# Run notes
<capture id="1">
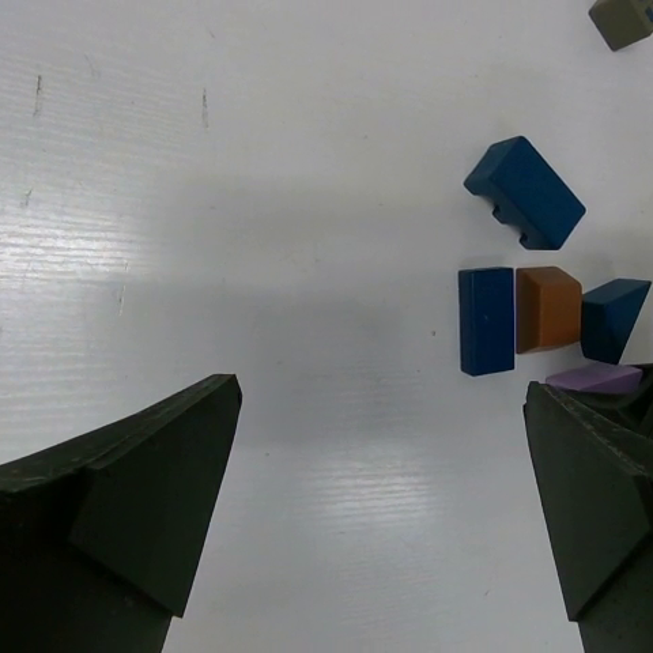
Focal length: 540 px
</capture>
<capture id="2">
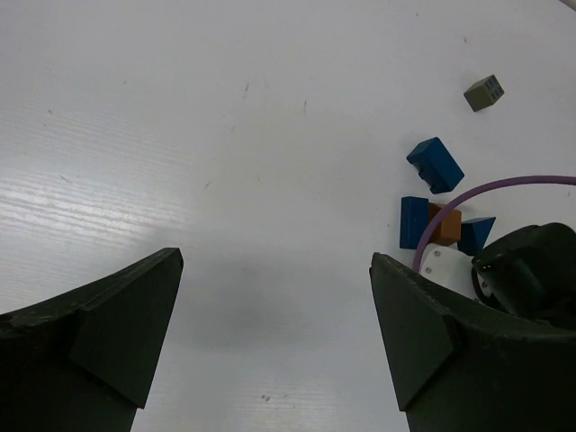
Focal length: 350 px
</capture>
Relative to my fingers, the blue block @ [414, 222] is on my right.
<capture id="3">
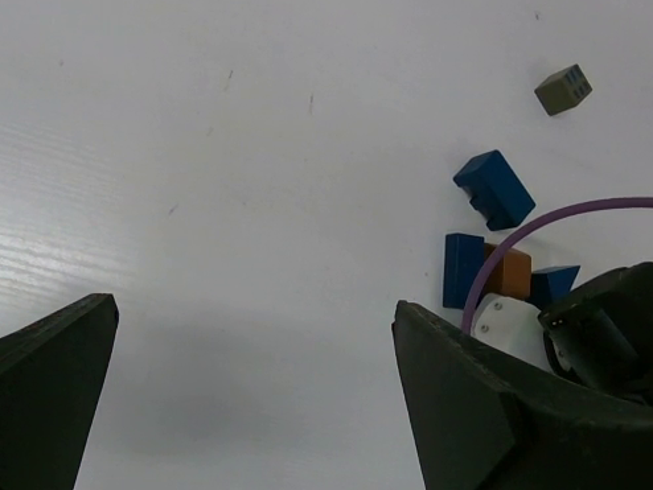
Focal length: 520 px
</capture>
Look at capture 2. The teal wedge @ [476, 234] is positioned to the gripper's right.
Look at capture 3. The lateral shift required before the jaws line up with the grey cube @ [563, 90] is 260 millimeters right.
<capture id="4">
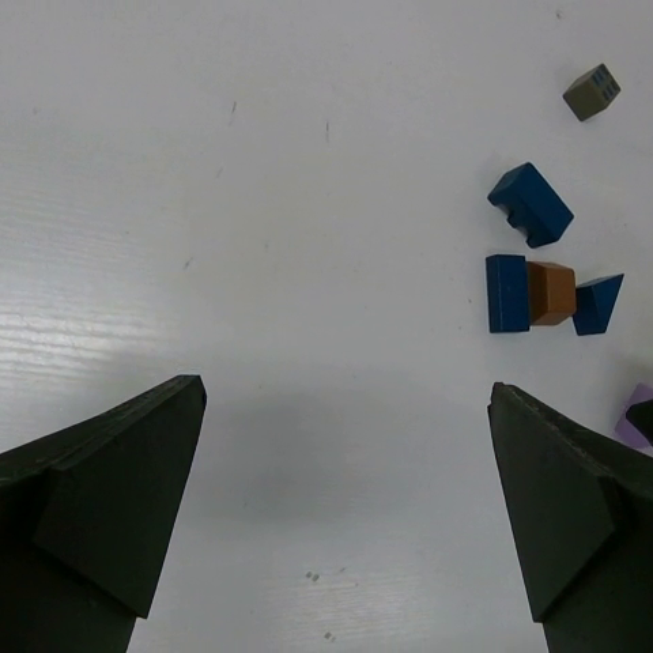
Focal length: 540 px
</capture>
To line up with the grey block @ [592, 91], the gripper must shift right.
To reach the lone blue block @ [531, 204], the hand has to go right.
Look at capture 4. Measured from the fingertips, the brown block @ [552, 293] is 306 millimeters away.
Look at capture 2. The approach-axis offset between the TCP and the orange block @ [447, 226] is 169 millimeters.
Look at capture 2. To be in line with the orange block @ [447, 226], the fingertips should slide 187 millimeters right.
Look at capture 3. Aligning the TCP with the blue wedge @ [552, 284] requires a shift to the right.
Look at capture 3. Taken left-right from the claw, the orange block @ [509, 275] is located 194 millimeters right.
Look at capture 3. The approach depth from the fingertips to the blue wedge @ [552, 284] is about 168 millimeters.
